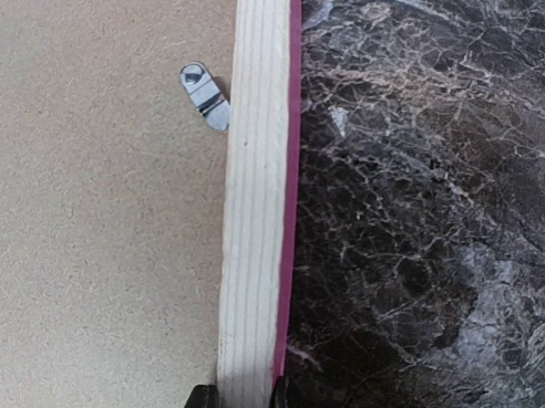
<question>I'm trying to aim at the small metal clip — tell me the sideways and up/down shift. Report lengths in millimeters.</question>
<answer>11 mm to the left and 70 mm up.</answer>
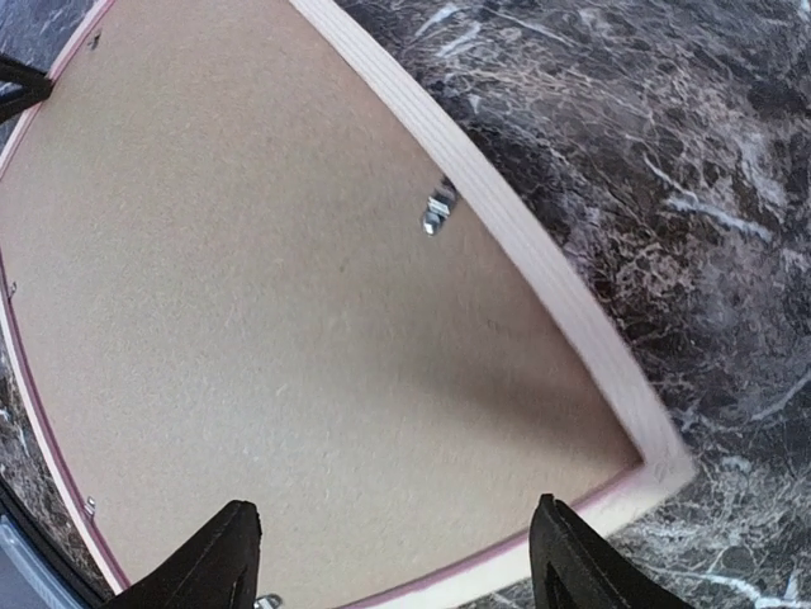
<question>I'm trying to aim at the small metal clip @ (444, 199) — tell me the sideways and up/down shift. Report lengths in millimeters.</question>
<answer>17 mm to the right and 55 mm up.</answer>
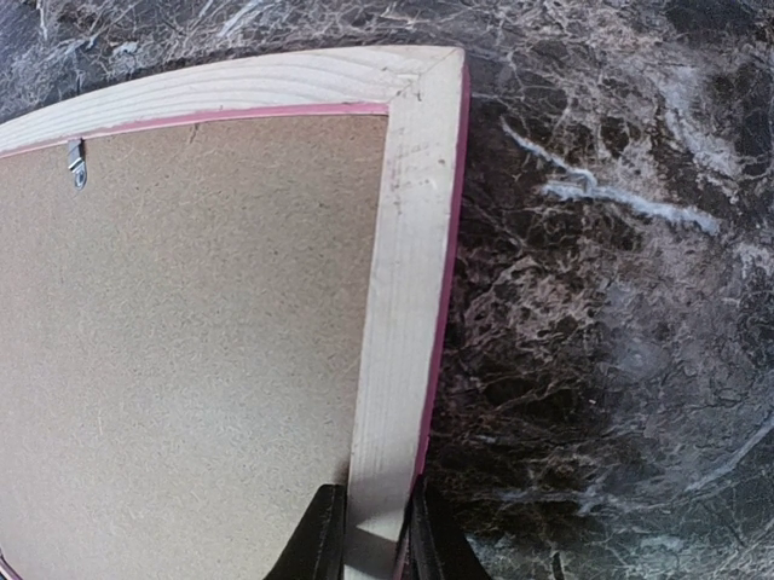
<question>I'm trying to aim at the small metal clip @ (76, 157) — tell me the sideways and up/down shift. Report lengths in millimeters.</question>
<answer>110 mm to the left and 80 mm up.</answer>
